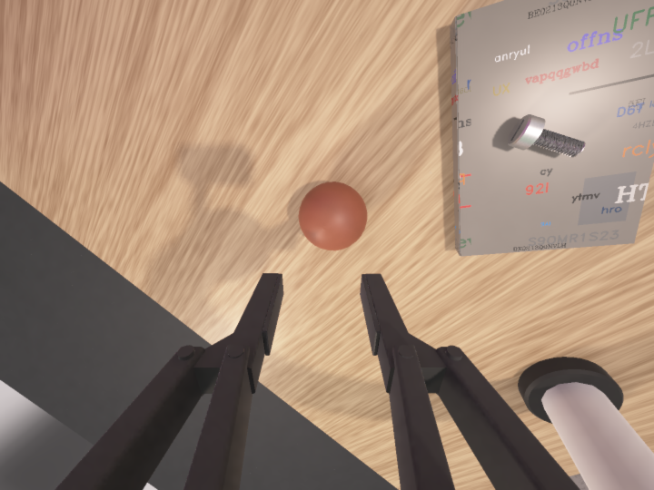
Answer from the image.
Where along the depth axis is pixel column 321, row 160, counting from the camera?
Answer:
26.3 cm.
camera to the ball at column 332, row 216 distance pls
Answer:
21.5 cm.
What is the depth value of the bolt at column 542, row 138?
Answer:
18.5 cm.
How big is the depth gap between pixel column 53, row 190 and pixel column 492, row 14?
Answer:
19.0 cm.
Compare pixel column 616, row 55 with pixel column 126, row 122: which one is closer to the camera?
Answer:
Pixel column 616, row 55.
Could you tell me how far apart the bolt at column 542, row 138 and the ball at column 332, row 216 really are?
Answer:
16.4 cm.
Estimate the distance between the camera and the book at column 578, row 97.
Answer:
18.4 cm.
What's the camera's distance to pixel column 455, row 187?
Answer:
23.6 cm.
